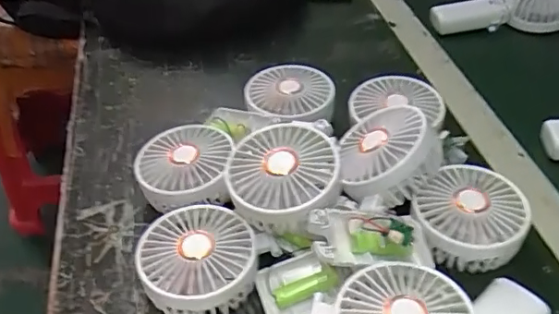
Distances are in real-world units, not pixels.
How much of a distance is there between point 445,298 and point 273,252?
0.447 ft

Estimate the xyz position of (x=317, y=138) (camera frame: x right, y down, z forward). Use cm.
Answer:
(2.9, -1.4, 41.4)

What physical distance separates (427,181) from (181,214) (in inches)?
7.88

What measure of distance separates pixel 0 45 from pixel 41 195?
0.398 metres

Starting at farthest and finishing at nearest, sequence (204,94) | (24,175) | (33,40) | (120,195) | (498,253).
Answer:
1. (24,175)
2. (33,40)
3. (204,94)
4. (120,195)
5. (498,253)

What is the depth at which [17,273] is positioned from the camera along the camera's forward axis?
1410 mm

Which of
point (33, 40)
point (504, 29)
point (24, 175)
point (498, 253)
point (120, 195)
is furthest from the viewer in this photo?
point (24, 175)

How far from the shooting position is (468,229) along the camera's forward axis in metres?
0.408

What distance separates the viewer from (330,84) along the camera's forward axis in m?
0.551

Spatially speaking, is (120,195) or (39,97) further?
(39,97)

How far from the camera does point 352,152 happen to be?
0.439m

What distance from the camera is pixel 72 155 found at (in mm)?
551

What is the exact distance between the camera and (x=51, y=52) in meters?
1.203

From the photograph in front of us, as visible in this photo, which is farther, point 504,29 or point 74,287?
point 504,29

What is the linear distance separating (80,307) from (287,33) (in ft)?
1.533

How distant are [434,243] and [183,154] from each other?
22.0 centimetres

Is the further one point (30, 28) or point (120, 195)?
point (30, 28)

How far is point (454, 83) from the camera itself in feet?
2.068

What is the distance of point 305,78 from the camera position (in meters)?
0.557

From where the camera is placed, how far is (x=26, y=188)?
4.573 feet

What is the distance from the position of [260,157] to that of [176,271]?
106mm

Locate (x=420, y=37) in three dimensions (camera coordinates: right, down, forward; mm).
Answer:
(190, -161, 726)

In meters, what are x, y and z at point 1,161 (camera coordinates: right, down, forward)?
(-0.711, 0.011, 1.374)
